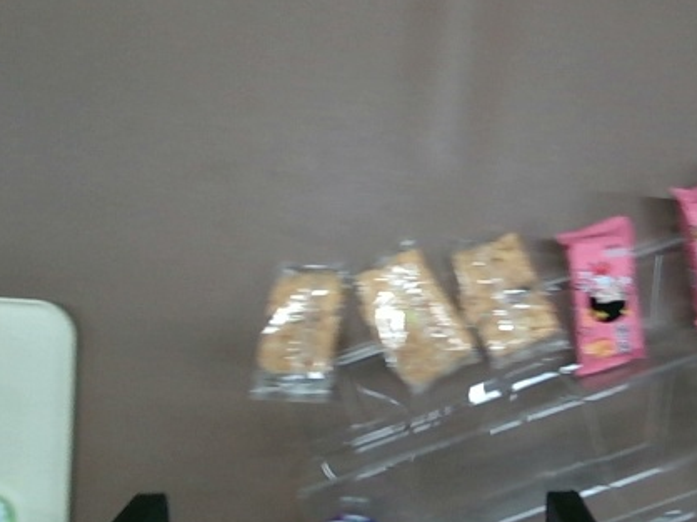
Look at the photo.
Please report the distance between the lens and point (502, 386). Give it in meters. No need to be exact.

Approx. 0.57 meters.

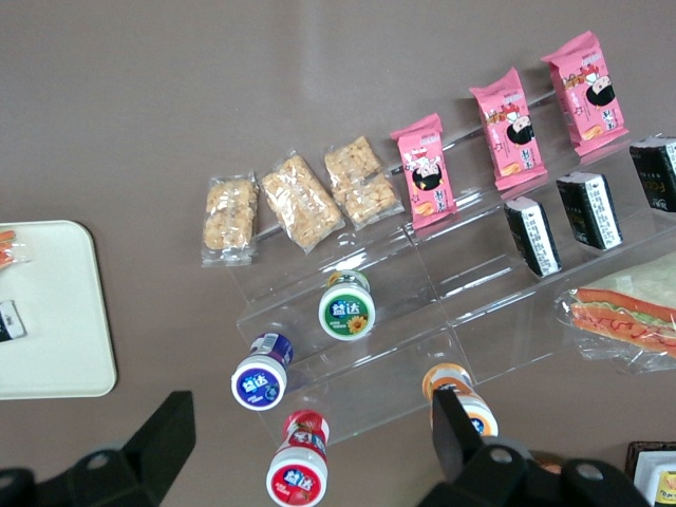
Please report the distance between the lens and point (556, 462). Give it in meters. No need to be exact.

Approx. 0.61 meters.

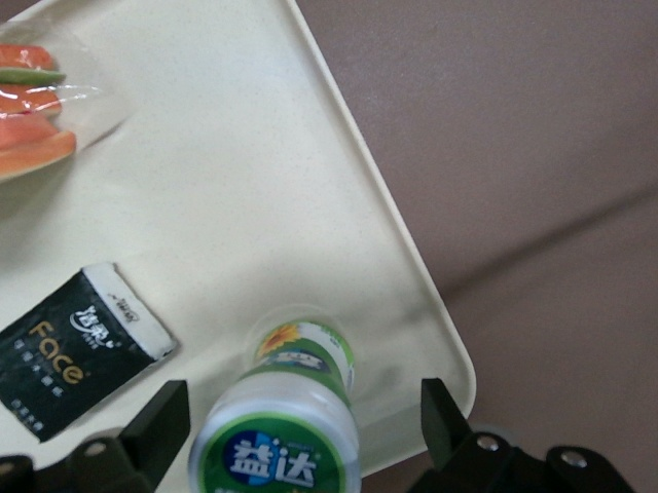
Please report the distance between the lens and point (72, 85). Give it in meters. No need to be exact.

Approx. 0.19 meters.

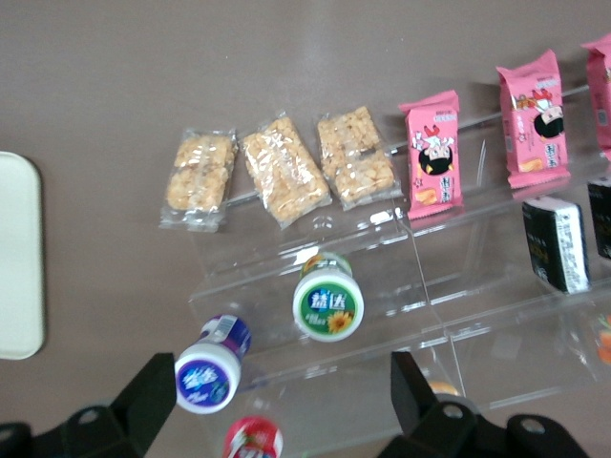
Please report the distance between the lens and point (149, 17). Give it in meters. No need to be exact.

Approx. 0.41 meters.

